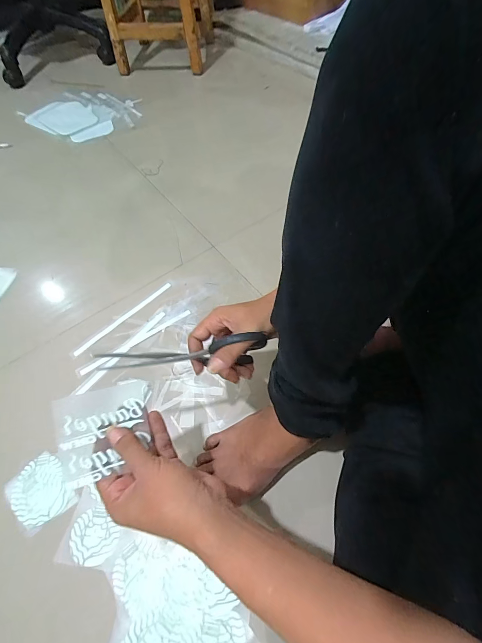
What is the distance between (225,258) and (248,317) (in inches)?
12.70

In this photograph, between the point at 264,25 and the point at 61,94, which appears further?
the point at 264,25

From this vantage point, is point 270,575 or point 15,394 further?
point 15,394

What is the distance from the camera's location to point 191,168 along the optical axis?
2.805 ft

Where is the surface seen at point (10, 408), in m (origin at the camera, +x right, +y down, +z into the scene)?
(-0.414, 0.157, 0.574)

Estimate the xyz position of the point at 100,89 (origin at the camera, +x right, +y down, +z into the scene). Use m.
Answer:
(-0.476, -0.784, 1.080)

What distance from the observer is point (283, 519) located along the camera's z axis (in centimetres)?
44.4

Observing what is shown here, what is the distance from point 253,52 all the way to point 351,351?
1.287 m

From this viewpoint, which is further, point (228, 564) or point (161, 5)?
point (161, 5)

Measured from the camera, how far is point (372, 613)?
23.7 cm

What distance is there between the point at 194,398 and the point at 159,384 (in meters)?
0.068

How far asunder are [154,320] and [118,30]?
100.7 centimetres

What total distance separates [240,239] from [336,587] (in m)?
0.603

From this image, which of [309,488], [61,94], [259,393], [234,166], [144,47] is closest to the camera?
[309,488]

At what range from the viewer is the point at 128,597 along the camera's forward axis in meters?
0.403

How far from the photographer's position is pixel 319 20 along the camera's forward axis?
109.5 centimetres

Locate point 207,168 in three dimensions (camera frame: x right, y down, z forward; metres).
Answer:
(-0.089, -0.404, 0.842)

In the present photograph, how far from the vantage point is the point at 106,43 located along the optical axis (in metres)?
1.075

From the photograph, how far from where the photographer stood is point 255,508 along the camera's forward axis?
450 millimetres

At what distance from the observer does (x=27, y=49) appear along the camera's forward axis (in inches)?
44.94

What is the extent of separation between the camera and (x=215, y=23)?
1.216m

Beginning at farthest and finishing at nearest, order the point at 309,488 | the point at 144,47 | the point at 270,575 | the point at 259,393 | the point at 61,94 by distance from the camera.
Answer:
the point at 144,47 > the point at 61,94 > the point at 259,393 > the point at 309,488 > the point at 270,575

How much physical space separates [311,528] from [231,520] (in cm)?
21.5
